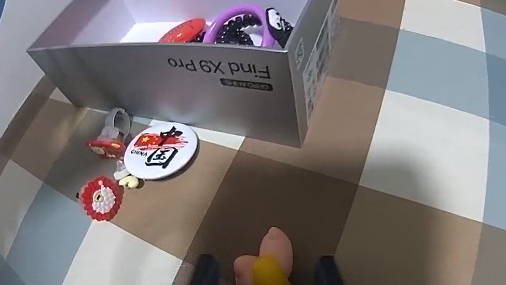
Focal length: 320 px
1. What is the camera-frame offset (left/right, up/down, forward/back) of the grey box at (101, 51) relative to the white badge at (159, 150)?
Left by 1.0 inches, then up by 1.9 inches, then back by 1.1 inches.
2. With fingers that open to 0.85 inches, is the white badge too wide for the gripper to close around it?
Yep.
